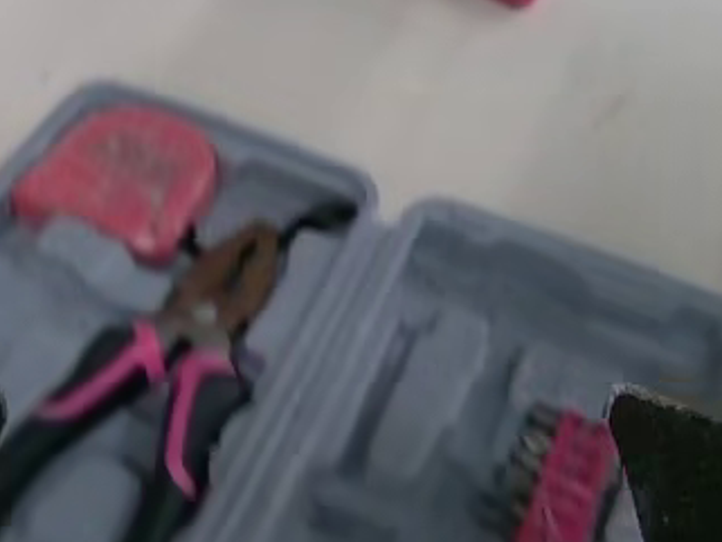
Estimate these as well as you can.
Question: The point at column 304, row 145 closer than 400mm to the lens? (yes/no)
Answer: yes

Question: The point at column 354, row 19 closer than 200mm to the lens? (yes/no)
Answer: no

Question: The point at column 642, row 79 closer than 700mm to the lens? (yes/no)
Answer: yes

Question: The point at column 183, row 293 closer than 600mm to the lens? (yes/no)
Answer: yes

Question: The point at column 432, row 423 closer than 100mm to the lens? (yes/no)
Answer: no

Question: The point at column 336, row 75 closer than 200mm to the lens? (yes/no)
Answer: no

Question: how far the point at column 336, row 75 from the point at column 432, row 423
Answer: roughly 175mm

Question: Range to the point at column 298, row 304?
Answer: roughly 277mm

